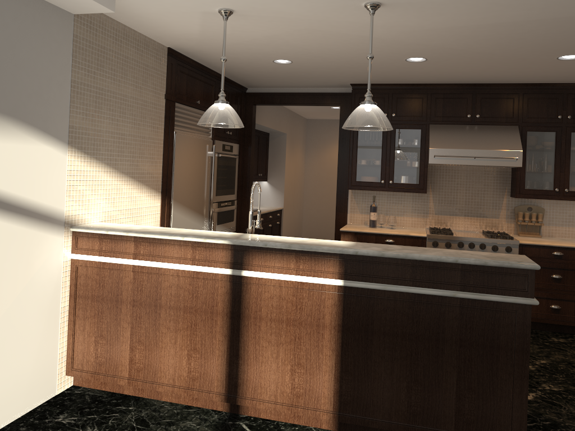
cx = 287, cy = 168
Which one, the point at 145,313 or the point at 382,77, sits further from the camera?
the point at 382,77

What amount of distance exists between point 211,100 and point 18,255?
297cm

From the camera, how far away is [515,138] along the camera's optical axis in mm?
5267

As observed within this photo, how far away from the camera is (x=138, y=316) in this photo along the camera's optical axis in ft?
10.5

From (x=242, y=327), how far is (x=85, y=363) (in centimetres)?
115

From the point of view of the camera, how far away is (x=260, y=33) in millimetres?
3892

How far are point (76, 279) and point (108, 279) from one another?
9.3 inches

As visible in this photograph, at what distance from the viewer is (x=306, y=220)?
990cm

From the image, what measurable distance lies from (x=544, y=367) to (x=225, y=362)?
8.96 feet

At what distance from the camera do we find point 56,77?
3.11m

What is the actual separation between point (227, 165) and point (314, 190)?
4.13 metres

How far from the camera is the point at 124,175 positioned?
12.7 ft

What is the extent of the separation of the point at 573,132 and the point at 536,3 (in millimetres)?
2852

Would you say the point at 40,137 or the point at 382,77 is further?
the point at 382,77

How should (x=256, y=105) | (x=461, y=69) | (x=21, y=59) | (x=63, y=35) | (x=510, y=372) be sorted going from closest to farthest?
(x=510, y=372)
(x=21, y=59)
(x=63, y=35)
(x=461, y=69)
(x=256, y=105)

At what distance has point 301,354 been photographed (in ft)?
9.56

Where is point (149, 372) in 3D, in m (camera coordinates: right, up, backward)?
(-0.88, -1.30, -3.16)

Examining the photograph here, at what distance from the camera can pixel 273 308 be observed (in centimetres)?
296

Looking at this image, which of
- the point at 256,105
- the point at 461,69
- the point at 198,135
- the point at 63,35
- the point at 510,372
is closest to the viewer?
the point at 510,372

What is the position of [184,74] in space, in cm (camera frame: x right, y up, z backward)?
(-100, 91, -481)

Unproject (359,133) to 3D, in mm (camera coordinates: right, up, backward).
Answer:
(845, 418, -5851)

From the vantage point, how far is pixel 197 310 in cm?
308

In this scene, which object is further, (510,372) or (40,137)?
(40,137)
